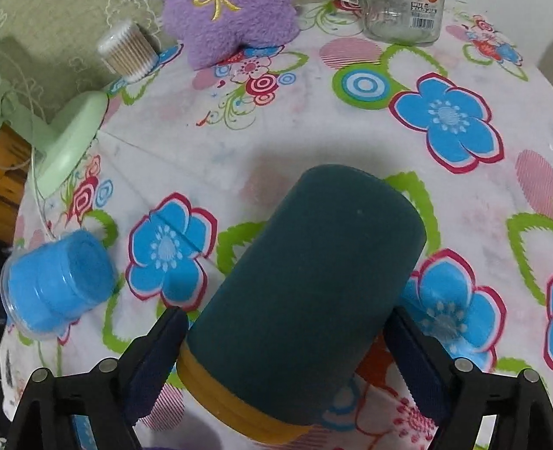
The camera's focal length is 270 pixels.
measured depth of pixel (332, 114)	6.8 in
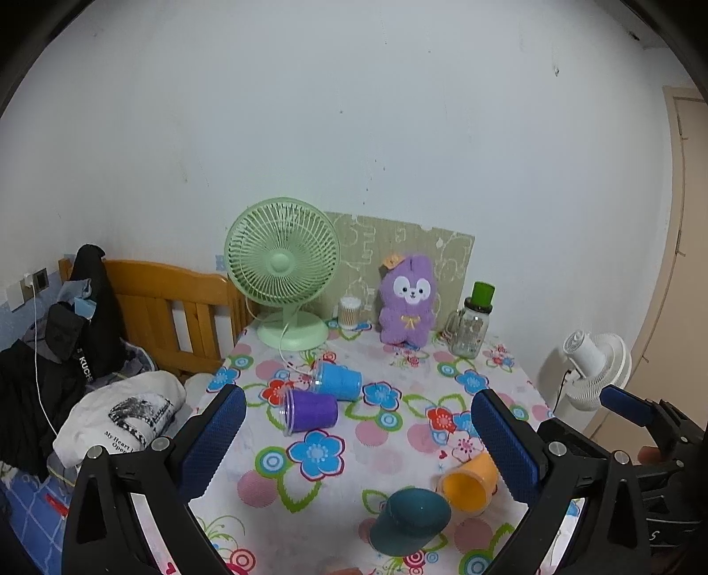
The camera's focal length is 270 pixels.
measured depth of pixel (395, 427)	16.7 in
